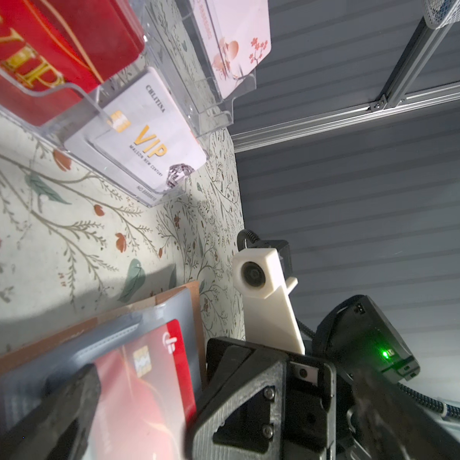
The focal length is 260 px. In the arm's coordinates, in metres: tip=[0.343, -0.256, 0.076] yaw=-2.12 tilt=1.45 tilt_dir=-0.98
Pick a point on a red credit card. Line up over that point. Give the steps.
Red credit card: pixel (146, 409)
Where the gripper would land: (113, 386)
Error right in the image ≈ 0.022 m
Error up in the image ≈ -0.005 m
Image right, in the arm's axes = (cos(yaw), sin(yaw)) = (cos(-2.12), sin(-2.12)) = (-0.522, -0.853)
Image up, in the arm's axes = (-sin(yaw), cos(yaw)) = (0.853, -0.522)
Move = error right * image right + error up * image up = 0.022 * (-0.522, -0.853) + (-0.005) * (0.853, -0.522) = (-0.016, -0.016) m
New position = tip + move = (0.343, -0.256) + (-0.016, -0.016) = (0.327, -0.272) m
Length of the move = sqrt((-0.016)^2 + (-0.016)^2) = 0.023 m
Lined up before moving (within 0.02 m)? 0.023 >= 0.02, so no
